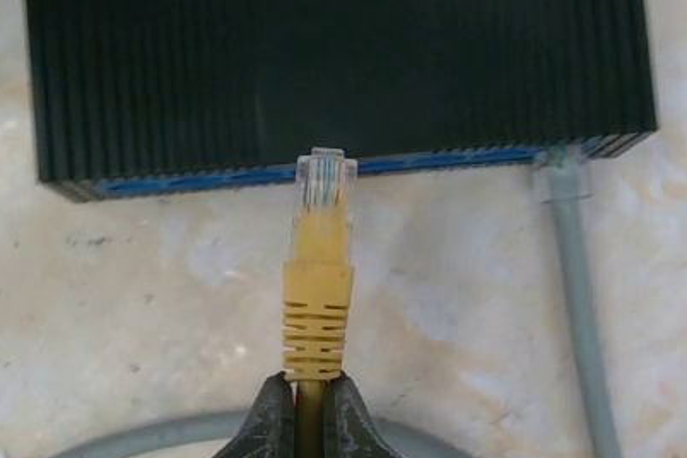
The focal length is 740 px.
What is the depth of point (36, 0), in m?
0.164
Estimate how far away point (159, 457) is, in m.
0.188
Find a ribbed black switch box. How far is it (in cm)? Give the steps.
Location: (392, 19)
Edges: (29, 50), (643, 3)
Span in pixels = sqrt((643 - 29)^2 + (50 - 3)^2) = 616 px
Physical span ≈ 13.7 cm
Depth = focal length * physical span / span in pixels = 740 * 13.7 / 616 = 16.5 cm
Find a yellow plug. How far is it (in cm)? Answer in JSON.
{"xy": [317, 269], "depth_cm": 13.5}
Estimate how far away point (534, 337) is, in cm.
19.0
